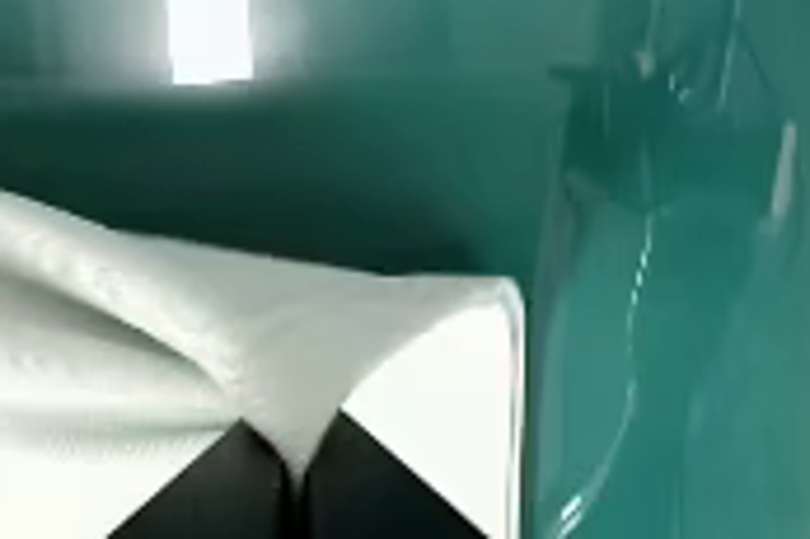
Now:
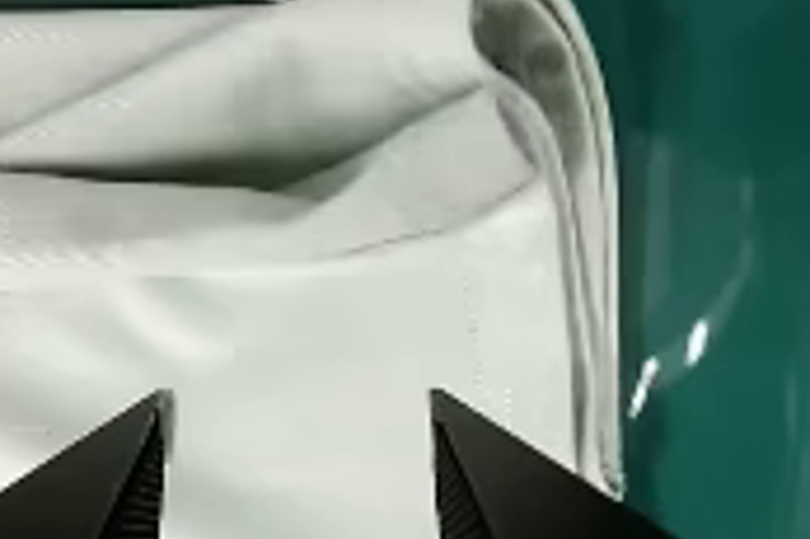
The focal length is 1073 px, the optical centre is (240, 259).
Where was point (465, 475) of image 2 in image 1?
on the gripper
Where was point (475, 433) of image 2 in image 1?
on the gripper
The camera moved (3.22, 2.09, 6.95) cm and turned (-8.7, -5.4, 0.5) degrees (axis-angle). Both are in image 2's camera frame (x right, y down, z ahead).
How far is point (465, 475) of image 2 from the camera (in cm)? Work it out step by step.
Same point in image 1: it moves with the camera, so can't triangulate
Depth ≈ 13.7 cm
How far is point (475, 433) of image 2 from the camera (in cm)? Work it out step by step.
Same point in image 1: it moves with the camera, so can't triangulate
Depth ≈ 14.6 cm
